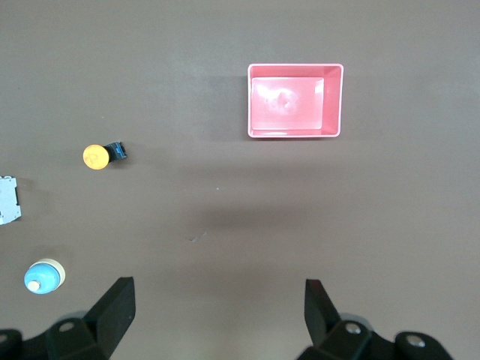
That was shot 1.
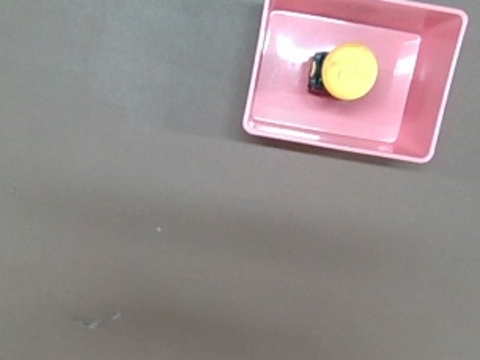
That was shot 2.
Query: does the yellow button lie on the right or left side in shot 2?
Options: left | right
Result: right
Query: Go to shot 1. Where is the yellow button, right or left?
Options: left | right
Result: left
